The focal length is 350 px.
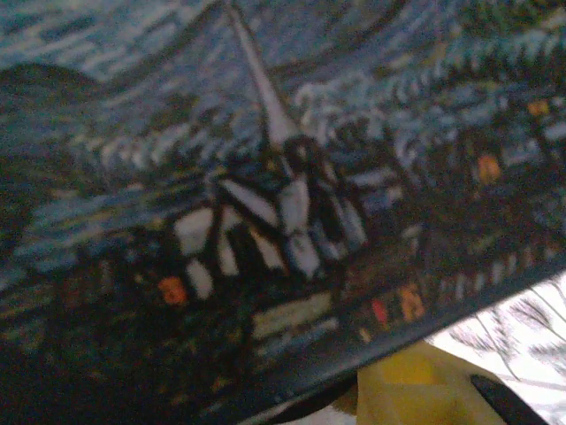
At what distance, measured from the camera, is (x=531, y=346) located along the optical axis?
120 mm

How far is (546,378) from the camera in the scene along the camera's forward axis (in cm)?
12.0

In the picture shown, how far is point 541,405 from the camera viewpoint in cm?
11.9

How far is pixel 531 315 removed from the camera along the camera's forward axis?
121mm

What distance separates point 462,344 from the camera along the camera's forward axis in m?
0.116

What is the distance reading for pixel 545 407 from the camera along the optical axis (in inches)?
4.69

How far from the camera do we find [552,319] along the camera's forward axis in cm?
12.2

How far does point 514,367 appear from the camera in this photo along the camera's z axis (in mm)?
118
